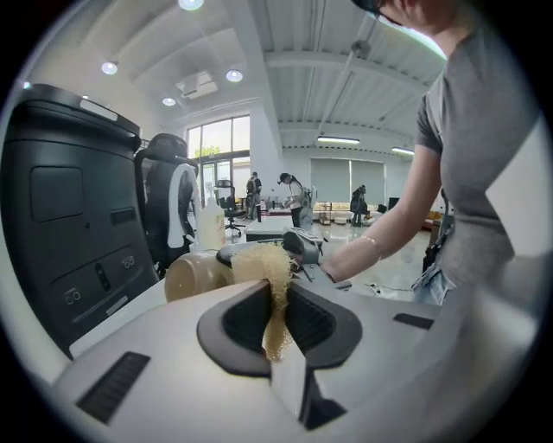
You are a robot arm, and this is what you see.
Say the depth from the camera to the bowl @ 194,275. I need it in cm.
The camera is 12.1cm from the bowl @ 194,275.
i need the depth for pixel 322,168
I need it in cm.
Somewhere near 453.1cm.
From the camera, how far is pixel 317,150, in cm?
Pixel 317,150 sits about 441.9cm away.
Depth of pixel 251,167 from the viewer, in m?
It's roughly 4.540m from the lens.
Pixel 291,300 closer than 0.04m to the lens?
no
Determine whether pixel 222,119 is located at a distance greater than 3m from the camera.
yes
